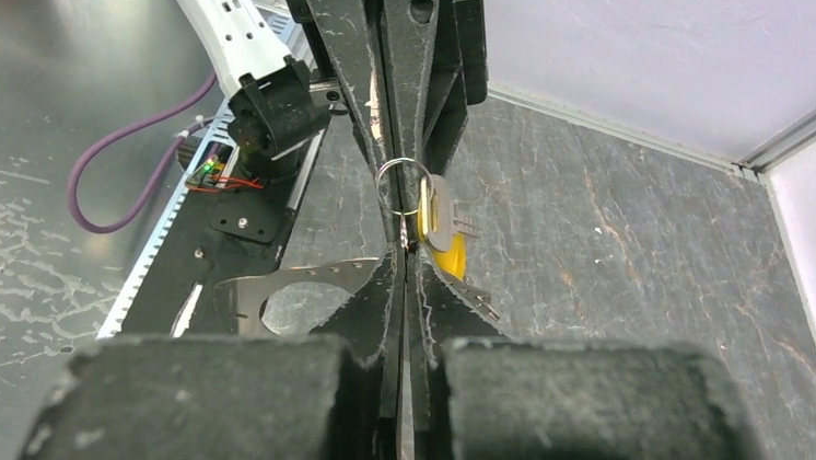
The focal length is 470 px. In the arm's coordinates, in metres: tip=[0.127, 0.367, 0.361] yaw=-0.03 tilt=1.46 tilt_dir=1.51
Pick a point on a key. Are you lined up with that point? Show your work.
Key: pixel (442, 223)
Spot straight below the gripper: (308, 413)
Gap right in the image ≈ 0.013 m
Gap up in the image ≈ 0.012 m
Image right, in the arm's axes = (cos(yaw), sin(yaw)) = (cos(-0.03), sin(-0.03)) = (1.000, -0.030)
Image up, in the arm's axes = (-sin(yaw), cos(yaw)) = (0.030, 1.000)
Move = gap right * image right + gap up * image up = 0.013 * (1.000, -0.030) + 0.012 * (0.030, 1.000) = (0.013, 0.012) m
New position = tip + move = (0.127, 0.367) + (0.013, 0.012) = (0.140, 0.379) m
Length of the move = sqrt(0.013^2 + 0.012^2) = 0.018 m
Lined up (within 0.02 m)? 0.018 < 0.02, so yes
